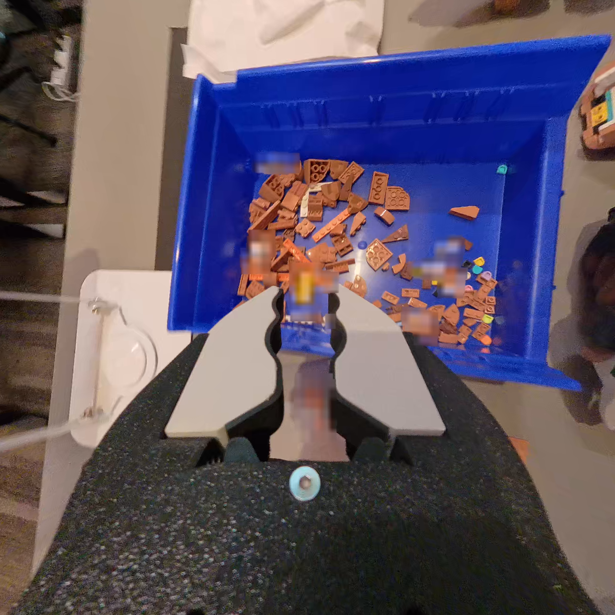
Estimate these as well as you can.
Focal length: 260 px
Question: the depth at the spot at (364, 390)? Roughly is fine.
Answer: Looks like 7 centimetres.

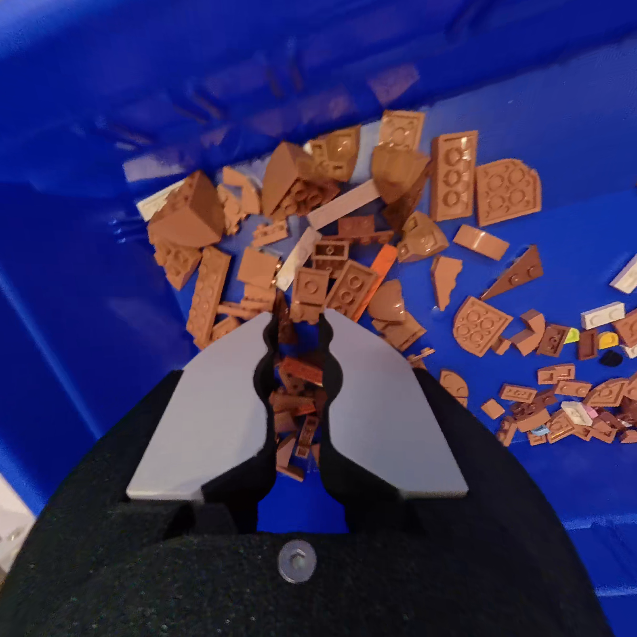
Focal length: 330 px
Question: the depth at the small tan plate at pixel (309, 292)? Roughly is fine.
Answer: Looks like 15 centimetres.

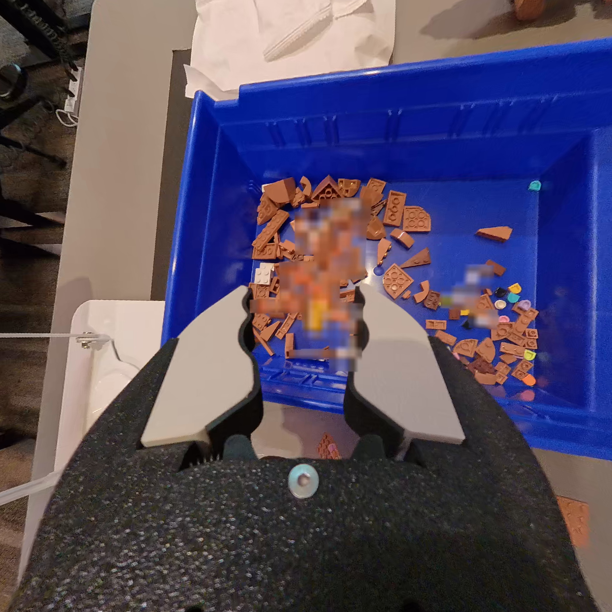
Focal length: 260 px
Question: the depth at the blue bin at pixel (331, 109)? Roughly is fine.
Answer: Looks like 19 centimetres.

